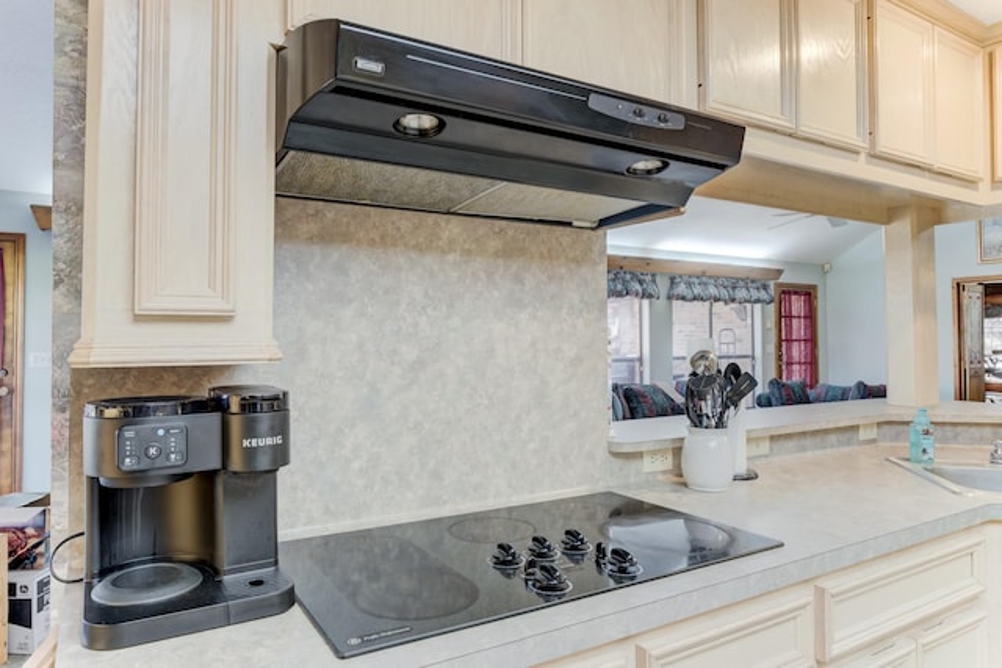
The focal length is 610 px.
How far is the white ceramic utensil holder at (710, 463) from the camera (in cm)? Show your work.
Opposite edges: (707, 428), (707, 492)
Real span ~ 17.4 cm
Apparent span = 492 - 428 = 64 px
Distance = focal length * real span / apparent span = 610 * 17.4 / 64 = 165.8 cm
